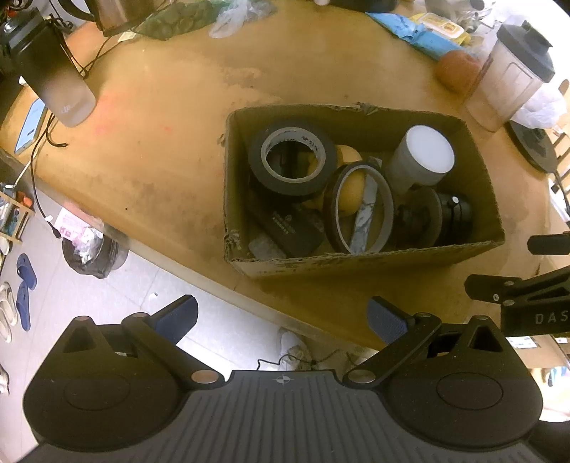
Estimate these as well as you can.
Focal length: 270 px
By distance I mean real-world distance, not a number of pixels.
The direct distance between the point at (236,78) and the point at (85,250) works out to ninety centimetres.
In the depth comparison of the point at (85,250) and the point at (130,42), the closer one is the point at (130,42).
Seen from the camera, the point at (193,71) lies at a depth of thirty-two centimetres.
